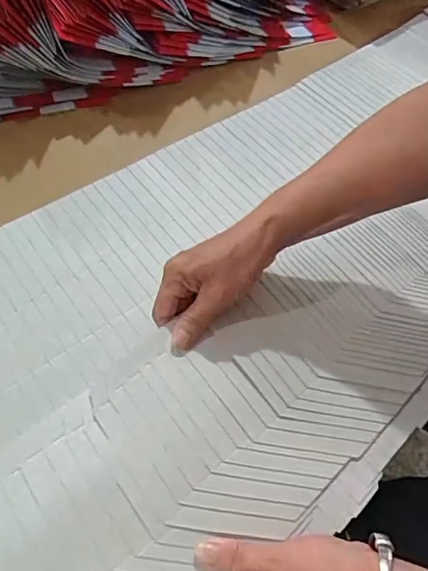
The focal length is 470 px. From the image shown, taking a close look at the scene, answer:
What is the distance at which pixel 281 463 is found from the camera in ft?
1.219

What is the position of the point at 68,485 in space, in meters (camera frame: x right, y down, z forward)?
(-0.100, 0.134, 0.341)

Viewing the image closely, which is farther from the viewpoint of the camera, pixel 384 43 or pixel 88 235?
pixel 384 43

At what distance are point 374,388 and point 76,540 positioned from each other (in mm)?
248

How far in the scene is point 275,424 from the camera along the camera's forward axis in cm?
38.0

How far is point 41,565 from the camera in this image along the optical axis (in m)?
0.318

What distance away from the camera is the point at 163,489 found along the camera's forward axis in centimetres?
34.8

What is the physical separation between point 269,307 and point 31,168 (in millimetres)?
306

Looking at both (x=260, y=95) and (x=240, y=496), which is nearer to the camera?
(x=240, y=496)

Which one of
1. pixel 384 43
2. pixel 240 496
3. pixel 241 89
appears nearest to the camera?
pixel 240 496

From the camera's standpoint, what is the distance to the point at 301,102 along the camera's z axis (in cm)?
60.8

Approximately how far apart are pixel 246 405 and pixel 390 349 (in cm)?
14.1

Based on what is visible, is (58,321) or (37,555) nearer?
(37,555)

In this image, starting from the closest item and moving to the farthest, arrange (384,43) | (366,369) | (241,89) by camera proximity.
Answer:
1. (366,369)
2. (241,89)
3. (384,43)

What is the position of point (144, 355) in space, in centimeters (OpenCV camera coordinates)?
(-5.7, 5.4, 39.0)

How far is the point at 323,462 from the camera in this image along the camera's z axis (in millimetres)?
379

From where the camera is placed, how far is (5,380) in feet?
1.266

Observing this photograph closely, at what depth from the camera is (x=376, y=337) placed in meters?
0.425

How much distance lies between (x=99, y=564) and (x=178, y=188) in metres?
0.338

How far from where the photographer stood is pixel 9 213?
49.5cm

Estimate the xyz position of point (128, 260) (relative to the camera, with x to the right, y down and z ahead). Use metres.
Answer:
(-0.084, -0.027, 0.455)

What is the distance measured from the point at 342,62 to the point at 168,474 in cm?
60.1

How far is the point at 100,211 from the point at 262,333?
0.682 feet
